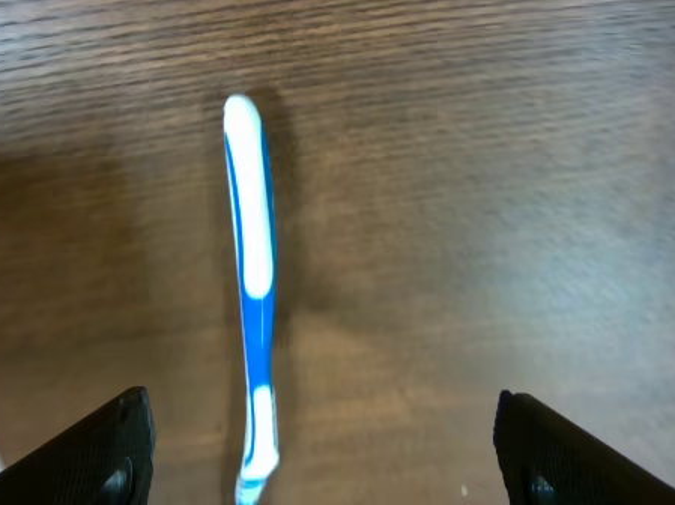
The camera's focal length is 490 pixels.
Question: Q: fingertip offset to the toothbrush in gripper frame? Answer in a sentence.
Answer: It needs 20 millimeters left, 44 millimeters up and 34 millimeters forward.

